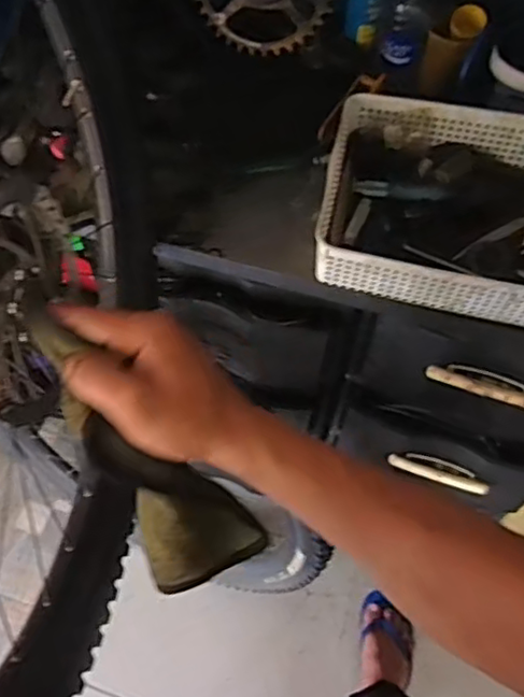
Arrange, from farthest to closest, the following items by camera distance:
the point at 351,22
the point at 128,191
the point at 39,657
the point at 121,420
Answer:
the point at 351,22 → the point at 128,191 → the point at 39,657 → the point at 121,420

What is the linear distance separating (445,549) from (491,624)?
0.05 m

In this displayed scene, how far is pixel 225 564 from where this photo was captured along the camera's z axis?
1.539 ft

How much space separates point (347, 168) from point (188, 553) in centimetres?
54.2

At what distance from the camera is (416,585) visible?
1.331 feet

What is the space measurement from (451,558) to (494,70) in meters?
0.68

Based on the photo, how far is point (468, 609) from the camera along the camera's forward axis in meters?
0.40

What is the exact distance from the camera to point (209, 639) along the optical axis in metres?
1.38

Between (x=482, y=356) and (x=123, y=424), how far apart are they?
58.6cm

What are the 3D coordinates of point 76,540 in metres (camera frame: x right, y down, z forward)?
(-0.176, 0.180, 0.636)

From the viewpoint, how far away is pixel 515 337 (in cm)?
79.1

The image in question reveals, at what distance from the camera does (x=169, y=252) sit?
0.78 meters

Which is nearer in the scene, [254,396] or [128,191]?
[128,191]

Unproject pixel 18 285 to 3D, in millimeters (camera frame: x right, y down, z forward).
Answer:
(-152, -39, 414)

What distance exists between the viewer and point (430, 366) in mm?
861

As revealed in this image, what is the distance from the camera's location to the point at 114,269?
723 millimetres

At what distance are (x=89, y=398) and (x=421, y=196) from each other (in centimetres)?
55.3

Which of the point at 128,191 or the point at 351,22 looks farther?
the point at 351,22

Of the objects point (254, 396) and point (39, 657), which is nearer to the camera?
point (39, 657)

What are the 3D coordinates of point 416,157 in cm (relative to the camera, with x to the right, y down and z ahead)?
(18.6, -23.3, 83.8)

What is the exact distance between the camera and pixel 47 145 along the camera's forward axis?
0.85m

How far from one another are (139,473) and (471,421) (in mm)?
654

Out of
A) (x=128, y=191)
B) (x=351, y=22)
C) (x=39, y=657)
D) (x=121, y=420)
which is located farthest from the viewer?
(x=351, y=22)
